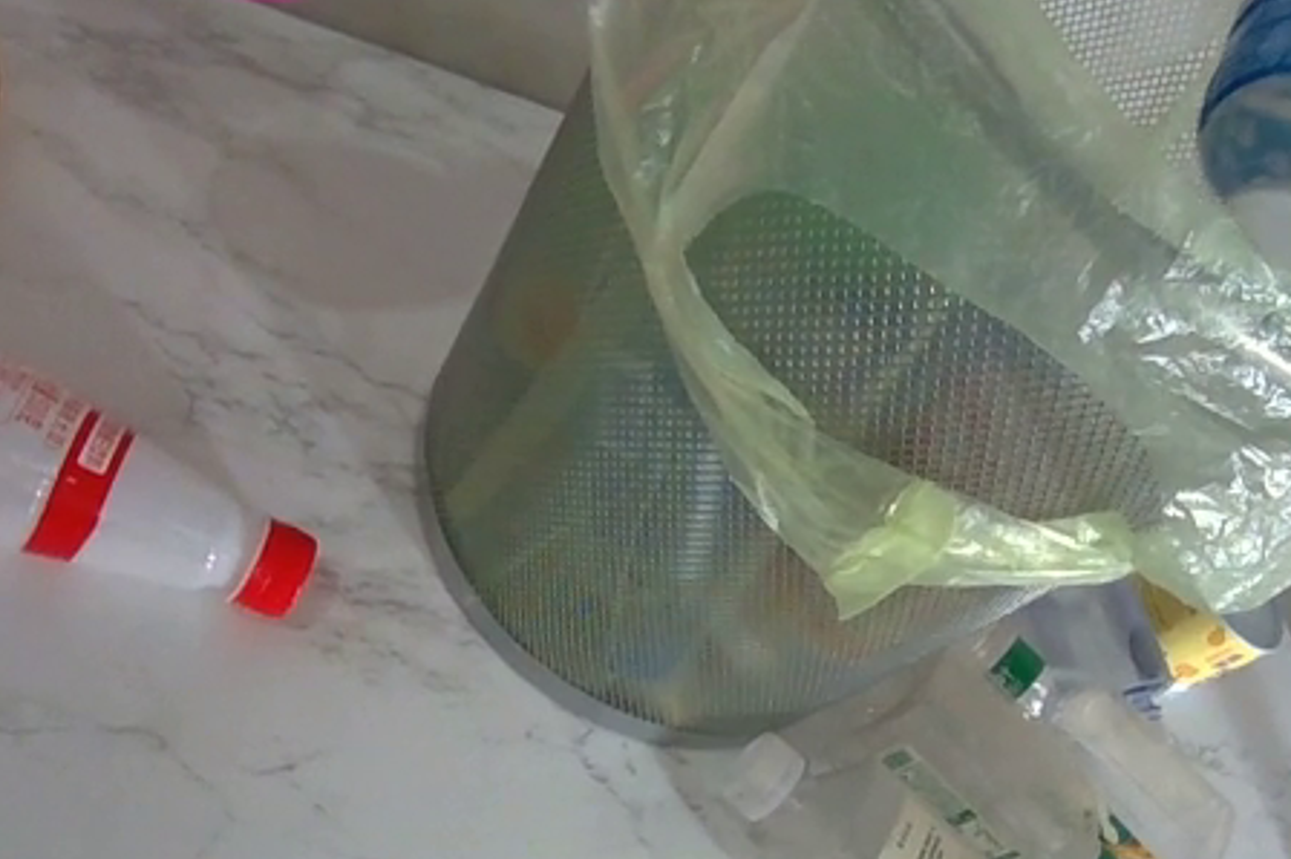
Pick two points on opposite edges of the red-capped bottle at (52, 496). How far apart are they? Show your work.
Real size: about 4.7 cm
Edges: (34, 553), (83, 399)
Size in the image = sqrt((83 - 34)^2 + (553 - 399)^2) = 162 px
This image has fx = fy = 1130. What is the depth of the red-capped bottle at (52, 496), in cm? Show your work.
Depth = focal length * real size / size in the image = 1130 * 4.7 / 162 = 32.8 cm
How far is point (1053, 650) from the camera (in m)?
0.568
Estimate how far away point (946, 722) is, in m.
0.473
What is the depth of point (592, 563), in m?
0.363
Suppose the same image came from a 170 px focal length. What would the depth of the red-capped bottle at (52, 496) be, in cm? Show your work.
Depth = focal length * real size / size in the image = 170 * 4.7 / 162 = 4.9 cm
